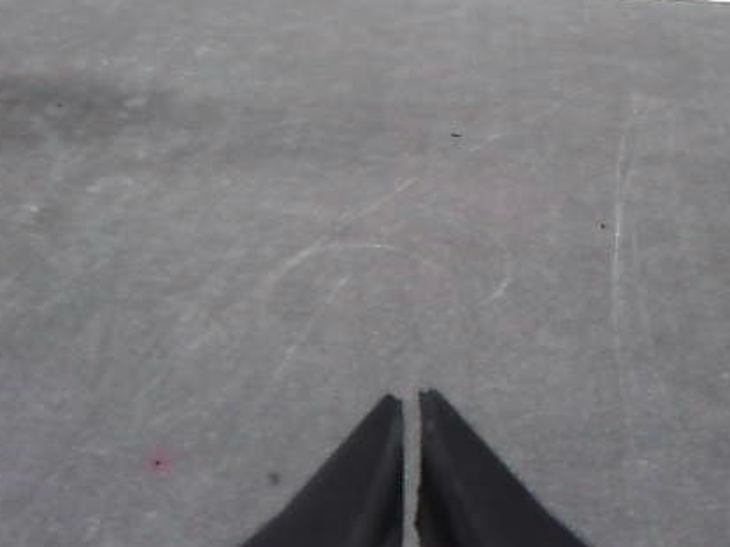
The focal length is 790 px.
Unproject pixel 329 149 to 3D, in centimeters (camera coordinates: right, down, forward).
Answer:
(-1.9, -6.6, 42.3)

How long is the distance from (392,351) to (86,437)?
10.7 cm

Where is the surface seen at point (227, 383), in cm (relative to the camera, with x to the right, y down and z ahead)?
(-4.8, 3.8, 28.3)

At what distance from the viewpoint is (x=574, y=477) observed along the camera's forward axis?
0.254 meters

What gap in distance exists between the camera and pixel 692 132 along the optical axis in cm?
45.6

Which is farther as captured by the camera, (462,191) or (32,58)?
(32,58)

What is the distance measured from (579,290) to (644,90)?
0.755ft

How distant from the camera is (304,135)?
0.435 m

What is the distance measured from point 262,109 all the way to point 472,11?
241 millimetres

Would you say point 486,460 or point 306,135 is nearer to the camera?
point 486,460

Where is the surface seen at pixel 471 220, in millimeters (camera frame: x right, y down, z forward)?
(50, -25, 373)

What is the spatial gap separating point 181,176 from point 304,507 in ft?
1.098

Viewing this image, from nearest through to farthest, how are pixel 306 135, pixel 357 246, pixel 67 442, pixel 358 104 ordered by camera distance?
pixel 67 442
pixel 357 246
pixel 306 135
pixel 358 104

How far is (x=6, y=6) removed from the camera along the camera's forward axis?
58.0cm

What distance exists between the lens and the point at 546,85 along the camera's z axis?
50.4 centimetres

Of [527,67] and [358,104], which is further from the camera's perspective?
[527,67]

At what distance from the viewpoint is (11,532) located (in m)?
0.235

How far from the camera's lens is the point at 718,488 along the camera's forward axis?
0.828ft

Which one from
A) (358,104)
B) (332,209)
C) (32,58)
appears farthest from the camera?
(32,58)

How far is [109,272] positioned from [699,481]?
9.26 inches

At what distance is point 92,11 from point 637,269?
43.5 cm

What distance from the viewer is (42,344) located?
29.7 cm

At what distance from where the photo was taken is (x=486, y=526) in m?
0.075
